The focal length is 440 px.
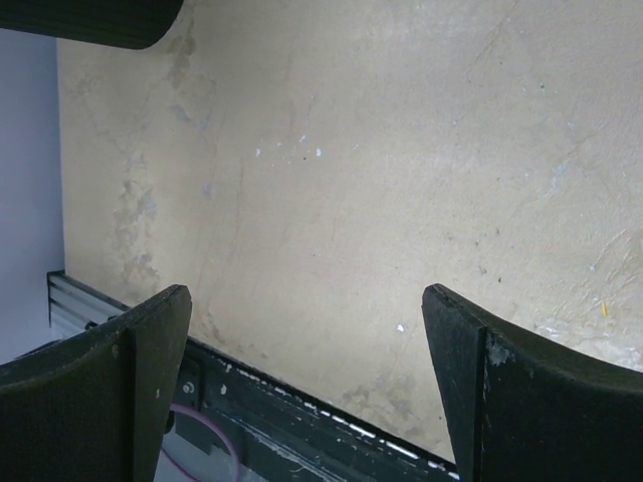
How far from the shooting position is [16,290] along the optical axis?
26.26 inches

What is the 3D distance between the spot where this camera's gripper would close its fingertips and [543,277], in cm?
20.9

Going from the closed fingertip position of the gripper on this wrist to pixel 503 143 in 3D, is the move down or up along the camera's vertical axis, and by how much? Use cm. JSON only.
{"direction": "up", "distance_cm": 8.4}

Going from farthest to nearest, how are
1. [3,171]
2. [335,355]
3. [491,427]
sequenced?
[3,171]
[335,355]
[491,427]

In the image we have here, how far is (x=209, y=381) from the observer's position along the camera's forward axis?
1.644ft

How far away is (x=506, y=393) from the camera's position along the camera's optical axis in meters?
0.09

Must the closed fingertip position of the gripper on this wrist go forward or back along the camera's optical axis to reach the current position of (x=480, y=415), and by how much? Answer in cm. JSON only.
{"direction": "back", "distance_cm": 4.9}

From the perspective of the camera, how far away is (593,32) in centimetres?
26.0

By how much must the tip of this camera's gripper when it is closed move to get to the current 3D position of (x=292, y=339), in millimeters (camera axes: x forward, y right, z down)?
(276, -23, 79)

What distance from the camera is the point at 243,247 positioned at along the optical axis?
449 millimetres

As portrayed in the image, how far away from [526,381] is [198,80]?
1.499ft

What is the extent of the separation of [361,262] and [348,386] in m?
0.12

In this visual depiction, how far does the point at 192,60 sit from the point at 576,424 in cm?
48.4

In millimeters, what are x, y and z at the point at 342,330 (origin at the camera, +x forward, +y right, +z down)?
(390, 18, 81)

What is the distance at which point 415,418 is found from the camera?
0.36 meters

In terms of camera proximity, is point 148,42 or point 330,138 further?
point 148,42

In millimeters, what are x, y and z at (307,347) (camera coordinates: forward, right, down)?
(415, -13, 103)

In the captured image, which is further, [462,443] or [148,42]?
[148,42]

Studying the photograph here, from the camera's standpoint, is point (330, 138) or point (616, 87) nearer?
point (616, 87)

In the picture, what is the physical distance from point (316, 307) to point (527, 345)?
0.32 metres

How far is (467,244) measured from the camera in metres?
0.32

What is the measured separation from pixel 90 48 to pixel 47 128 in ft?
0.52

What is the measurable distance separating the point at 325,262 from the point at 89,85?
43.5 centimetres

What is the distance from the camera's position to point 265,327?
444mm

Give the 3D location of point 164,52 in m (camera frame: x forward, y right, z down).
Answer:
(0.483, -0.177, -0.212)

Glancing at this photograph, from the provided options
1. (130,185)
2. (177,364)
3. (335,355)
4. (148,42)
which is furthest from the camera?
(130,185)

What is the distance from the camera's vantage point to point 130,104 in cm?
53.2
